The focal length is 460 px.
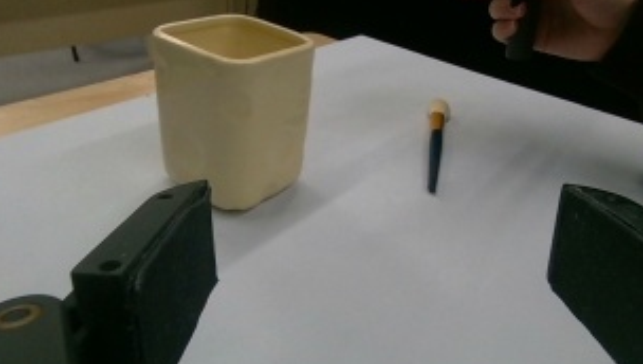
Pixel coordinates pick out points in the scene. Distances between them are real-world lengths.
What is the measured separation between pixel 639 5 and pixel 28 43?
165.9cm

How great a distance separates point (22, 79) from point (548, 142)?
2274 mm

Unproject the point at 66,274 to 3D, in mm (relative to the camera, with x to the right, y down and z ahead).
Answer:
(-146, 53, 265)

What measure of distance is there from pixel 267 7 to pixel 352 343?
1.601 m

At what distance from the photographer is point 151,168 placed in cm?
36.6

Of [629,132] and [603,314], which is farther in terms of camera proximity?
[629,132]

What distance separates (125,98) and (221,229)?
0.897 feet

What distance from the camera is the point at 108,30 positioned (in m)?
1.670

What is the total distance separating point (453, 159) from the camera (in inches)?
16.96

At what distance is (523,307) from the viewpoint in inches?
11.01

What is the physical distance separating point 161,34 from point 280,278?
165 millimetres

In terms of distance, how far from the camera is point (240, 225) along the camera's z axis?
318 mm

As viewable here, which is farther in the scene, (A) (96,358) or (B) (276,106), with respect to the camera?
(B) (276,106)

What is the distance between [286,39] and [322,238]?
0.140 m

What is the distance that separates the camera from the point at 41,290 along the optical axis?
0.826 ft

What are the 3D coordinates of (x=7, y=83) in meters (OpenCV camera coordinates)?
(-1.349, -0.421, 2.028)

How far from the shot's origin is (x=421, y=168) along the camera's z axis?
0.412 metres

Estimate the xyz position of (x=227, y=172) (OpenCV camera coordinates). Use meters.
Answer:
(-0.061, -0.006, 0.300)

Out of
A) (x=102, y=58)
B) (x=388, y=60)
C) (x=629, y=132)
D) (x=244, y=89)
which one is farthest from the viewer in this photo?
(x=102, y=58)

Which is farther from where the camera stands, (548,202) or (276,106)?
(548,202)

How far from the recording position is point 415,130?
0.474m

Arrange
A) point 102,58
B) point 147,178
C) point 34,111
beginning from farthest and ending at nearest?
point 102,58, point 34,111, point 147,178

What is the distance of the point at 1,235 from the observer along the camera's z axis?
285 mm
